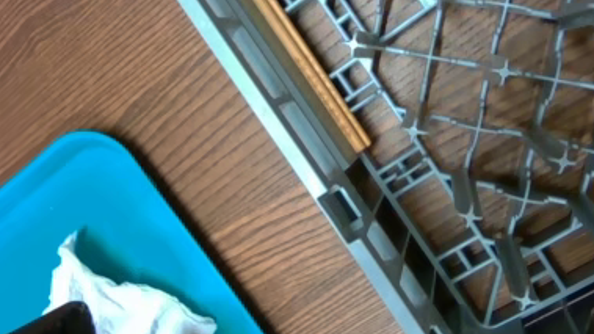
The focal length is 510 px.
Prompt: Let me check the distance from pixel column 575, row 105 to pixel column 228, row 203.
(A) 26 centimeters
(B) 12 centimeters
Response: (A)

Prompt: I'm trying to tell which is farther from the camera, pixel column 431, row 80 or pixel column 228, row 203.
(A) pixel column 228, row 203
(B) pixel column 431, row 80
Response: (A)

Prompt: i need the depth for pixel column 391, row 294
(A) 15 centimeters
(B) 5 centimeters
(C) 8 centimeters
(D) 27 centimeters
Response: (D)

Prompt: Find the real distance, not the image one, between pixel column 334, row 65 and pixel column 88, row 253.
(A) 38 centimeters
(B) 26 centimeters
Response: (B)

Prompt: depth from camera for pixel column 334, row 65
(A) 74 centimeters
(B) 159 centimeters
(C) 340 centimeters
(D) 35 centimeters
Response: (D)

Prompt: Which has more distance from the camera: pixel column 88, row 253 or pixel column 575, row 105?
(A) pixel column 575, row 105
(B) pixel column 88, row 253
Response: (B)

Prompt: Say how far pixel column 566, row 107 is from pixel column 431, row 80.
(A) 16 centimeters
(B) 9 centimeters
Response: (B)

